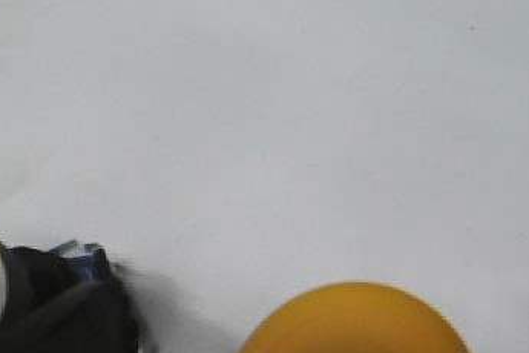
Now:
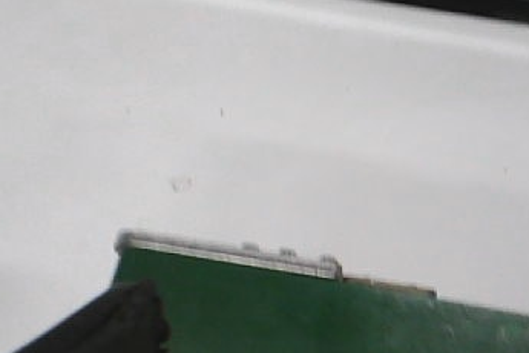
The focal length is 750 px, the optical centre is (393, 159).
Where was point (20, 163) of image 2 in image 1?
[386, 187]
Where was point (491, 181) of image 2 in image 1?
out of view
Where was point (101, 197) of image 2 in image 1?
[524, 280]
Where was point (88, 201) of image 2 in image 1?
[500, 284]
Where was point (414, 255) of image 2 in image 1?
out of view
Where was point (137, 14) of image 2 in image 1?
out of view
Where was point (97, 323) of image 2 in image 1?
on the gripper
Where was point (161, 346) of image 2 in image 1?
on the gripper
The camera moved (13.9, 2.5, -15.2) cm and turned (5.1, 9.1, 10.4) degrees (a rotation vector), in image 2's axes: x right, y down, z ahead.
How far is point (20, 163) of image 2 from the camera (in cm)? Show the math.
Same point in image 1: (386, 187)
Lens distortion: small
Corrected for the turn = (386, 187) rotated by (-5.1, -9.1, -10.4) degrees = (277, 267)
Disparity in x = 277 - 20 = 257 px
Pixels from centre = 277 - 393 = -116 px
Depth = (focal length × move right - pixels from centre × move ahead) / disparity = (750 × 13.9 - (-116) × (-15.2)) / 257 = (10425 - 1763.2) / 257 = 8661.8 / 257 = 33.7 cm
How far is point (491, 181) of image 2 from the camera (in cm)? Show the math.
Same point in image 1: out of view, so can't triangulate
Estimated depth ≈ 34.7 cm
